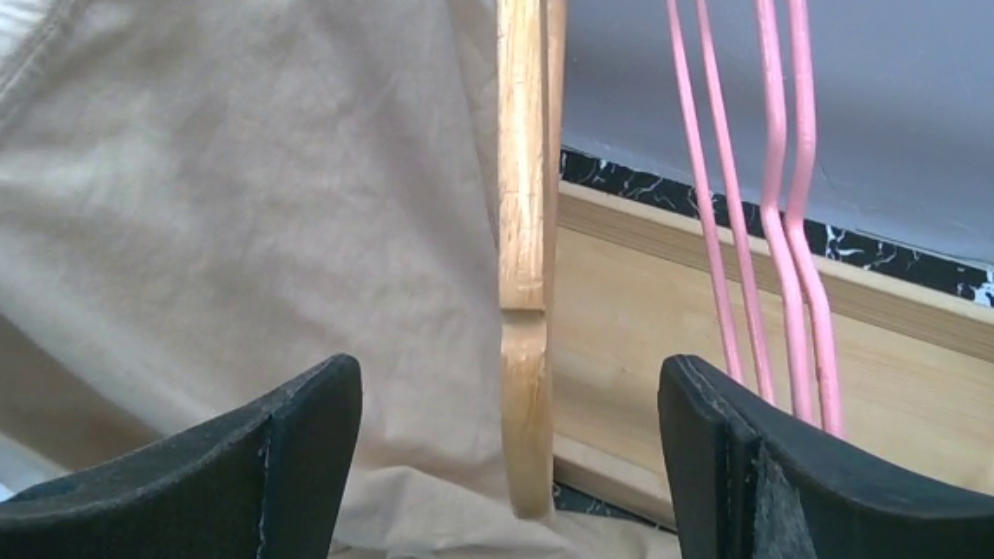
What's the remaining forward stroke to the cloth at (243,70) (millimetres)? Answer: 150 millimetres
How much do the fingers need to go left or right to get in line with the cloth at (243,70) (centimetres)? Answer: 10.6 centimetres left
